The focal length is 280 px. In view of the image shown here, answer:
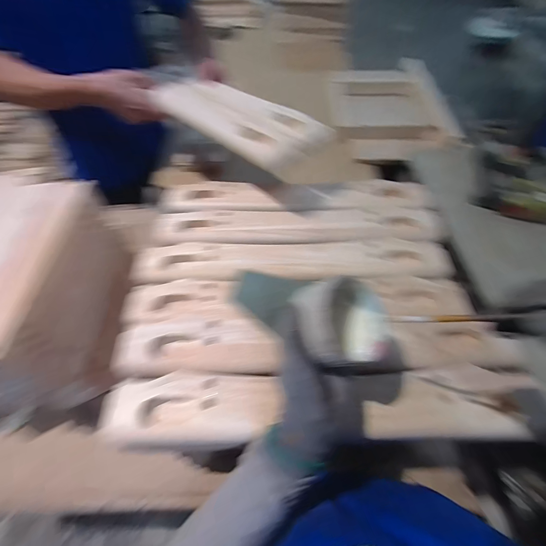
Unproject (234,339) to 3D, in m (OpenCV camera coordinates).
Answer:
(-0.050, 0.086, 0.367)

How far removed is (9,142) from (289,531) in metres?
2.70

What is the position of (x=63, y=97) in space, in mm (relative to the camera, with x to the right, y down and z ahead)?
(-384, -321, 520)

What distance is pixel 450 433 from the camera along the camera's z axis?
31.4 centimetres

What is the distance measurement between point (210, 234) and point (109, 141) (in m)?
0.67

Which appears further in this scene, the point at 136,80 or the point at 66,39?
the point at 66,39

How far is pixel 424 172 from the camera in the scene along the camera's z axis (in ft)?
2.19

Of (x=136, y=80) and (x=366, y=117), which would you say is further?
(x=366, y=117)

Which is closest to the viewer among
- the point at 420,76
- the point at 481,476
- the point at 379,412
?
the point at 379,412

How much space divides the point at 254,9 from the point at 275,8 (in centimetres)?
13.3

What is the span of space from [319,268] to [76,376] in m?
0.40

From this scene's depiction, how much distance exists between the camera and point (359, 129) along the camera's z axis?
0.86 metres

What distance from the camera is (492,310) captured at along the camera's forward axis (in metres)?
0.49

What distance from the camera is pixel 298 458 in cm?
23.7

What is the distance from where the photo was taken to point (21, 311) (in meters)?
0.33

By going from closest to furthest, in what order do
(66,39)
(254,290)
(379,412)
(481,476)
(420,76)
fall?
(254,290) → (379,412) → (66,39) → (481,476) → (420,76)

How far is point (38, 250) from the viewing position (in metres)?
0.37

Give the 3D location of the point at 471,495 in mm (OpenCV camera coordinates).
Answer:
(313, 352, 447)

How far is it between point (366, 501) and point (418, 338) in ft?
0.62

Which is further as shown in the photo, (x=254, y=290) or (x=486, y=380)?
(x=486, y=380)

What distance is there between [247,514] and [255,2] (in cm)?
194.2

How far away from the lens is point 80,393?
0.43 meters

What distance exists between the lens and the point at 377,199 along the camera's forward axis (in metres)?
0.54
